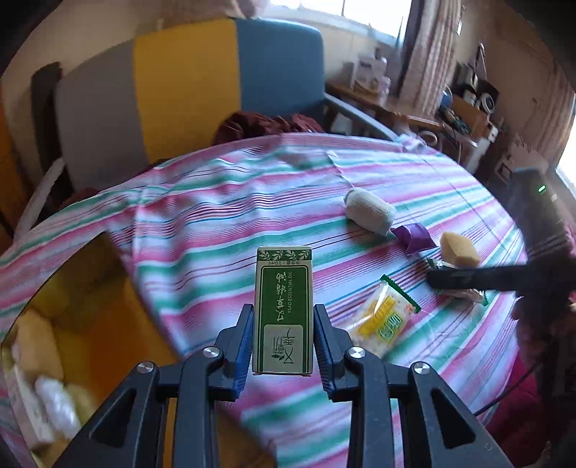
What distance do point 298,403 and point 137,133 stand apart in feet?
2.916

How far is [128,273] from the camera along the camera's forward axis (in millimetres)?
215

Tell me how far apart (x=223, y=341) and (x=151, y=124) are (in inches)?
33.04

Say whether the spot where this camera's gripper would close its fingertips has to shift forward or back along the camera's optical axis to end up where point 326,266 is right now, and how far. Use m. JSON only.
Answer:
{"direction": "forward", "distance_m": 0.124}

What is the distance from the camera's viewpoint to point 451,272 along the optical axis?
0.237 metres

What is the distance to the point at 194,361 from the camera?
6.7 cm

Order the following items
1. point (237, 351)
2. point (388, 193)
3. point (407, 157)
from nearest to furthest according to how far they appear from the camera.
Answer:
point (237, 351)
point (388, 193)
point (407, 157)

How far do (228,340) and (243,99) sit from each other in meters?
0.854

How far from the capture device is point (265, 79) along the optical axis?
64.9 centimetres

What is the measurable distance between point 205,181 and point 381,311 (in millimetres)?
300

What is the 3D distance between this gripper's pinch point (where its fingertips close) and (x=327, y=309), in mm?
104

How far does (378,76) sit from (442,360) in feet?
4.099

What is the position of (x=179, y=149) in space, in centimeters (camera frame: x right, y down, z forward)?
(-39.1, -38.5, 70.7)

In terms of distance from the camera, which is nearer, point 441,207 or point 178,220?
point 178,220

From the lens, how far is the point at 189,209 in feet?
0.918

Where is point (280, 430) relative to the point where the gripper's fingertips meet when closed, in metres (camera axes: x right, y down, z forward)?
(-0.002, 0.115, 0.010)

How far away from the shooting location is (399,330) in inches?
7.43

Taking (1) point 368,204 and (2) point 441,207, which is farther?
(2) point 441,207

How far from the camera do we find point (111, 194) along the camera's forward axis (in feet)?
0.957

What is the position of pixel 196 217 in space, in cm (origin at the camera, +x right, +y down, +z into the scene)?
(-11.3, -4.4, 27.0)

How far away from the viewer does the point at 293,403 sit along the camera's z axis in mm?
157

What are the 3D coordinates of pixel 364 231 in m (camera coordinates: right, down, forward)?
(0.116, -0.029, 0.298)

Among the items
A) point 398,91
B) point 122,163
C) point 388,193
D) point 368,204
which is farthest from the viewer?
point 398,91

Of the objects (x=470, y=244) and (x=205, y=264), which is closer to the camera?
(x=205, y=264)

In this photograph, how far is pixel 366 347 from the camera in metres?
0.177

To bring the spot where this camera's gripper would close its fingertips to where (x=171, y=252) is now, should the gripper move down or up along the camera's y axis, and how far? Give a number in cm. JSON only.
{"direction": "up", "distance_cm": 3.3}

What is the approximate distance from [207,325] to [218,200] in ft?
0.591
